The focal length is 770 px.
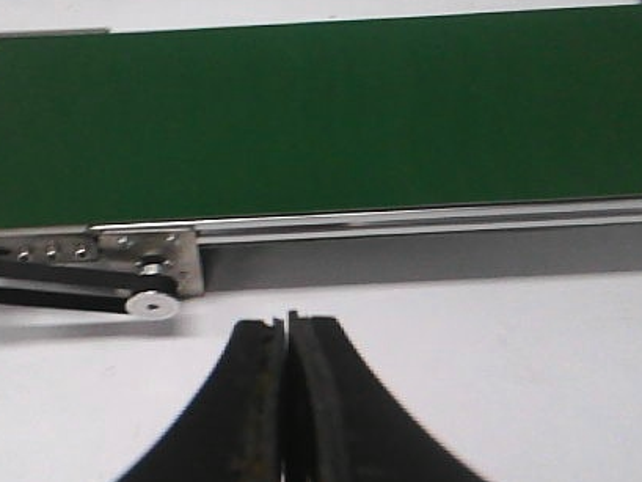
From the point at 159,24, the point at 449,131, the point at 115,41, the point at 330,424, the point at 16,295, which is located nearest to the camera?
the point at 330,424

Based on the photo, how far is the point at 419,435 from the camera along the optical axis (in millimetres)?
86

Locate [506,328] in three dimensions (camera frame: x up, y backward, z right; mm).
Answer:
(-48, -439, 103)

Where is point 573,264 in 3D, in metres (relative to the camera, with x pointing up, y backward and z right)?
(-0.013, -0.465, 0.148)

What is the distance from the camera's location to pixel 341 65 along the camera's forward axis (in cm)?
45.4

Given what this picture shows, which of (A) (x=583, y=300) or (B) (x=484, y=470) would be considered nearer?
(B) (x=484, y=470)

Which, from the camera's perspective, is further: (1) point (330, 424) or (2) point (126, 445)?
(2) point (126, 445)

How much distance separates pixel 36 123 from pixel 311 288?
182 mm

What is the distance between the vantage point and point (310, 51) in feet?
1.510

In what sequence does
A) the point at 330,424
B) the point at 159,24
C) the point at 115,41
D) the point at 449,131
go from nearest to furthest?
the point at 330,424 → the point at 449,131 → the point at 115,41 → the point at 159,24

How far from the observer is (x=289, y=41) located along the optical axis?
46.5 cm

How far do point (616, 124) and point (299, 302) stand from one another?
20.1 cm

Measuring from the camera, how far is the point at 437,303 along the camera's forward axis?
17.59 inches

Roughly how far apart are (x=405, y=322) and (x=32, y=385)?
206 mm

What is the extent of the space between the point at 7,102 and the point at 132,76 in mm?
73

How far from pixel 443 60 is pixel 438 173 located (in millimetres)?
87

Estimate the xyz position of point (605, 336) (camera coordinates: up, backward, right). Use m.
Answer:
(-0.052, -0.438, 0.155)

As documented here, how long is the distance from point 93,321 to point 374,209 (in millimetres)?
172

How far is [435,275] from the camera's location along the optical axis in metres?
0.458

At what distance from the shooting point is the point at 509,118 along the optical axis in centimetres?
43.2

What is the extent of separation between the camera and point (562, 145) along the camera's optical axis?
42.1 cm

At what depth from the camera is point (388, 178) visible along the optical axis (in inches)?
16.03
